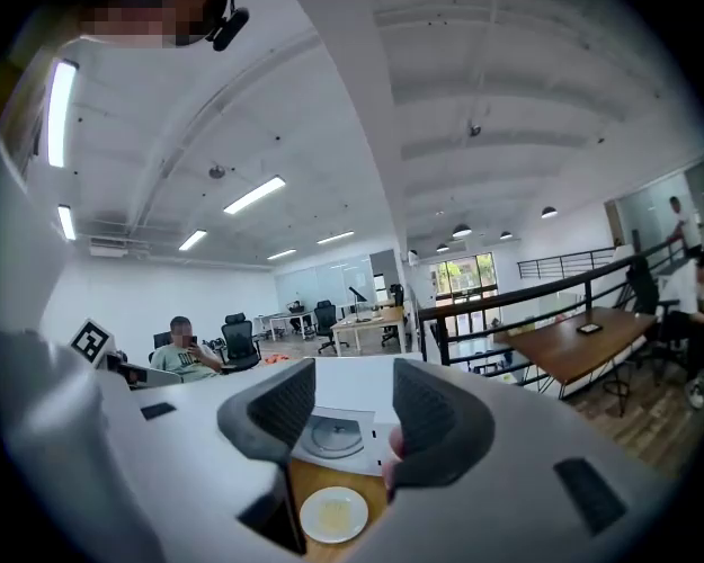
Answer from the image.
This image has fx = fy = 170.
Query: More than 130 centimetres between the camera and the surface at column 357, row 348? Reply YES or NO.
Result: YES
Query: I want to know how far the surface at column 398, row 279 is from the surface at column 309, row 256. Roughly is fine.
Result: I'd say 308 centimetres.
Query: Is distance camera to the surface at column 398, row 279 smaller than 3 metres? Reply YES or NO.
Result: NO
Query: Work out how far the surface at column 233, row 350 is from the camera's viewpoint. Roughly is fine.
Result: Roughly 223 centimetres from the viewpoint.
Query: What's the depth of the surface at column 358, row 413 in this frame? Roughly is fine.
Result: Roughly 29 centimetres from the viewpoint.
